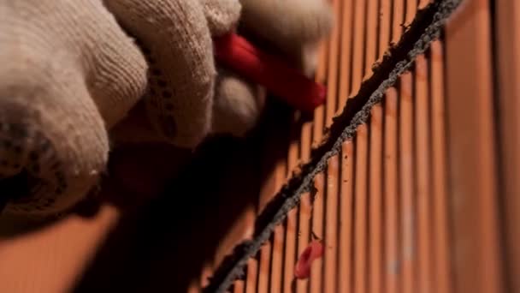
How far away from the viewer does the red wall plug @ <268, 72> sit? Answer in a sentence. The estimated depth of the red wall plug @ <268, 72> from the camera is 40.7 cm.
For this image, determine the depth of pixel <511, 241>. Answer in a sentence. As far as I can tell, pixel <511, 241> is 32.4 cm from the camera.
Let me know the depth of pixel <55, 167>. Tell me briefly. The camera sees pixel <55, 167> at a depth of 31.1 cm.
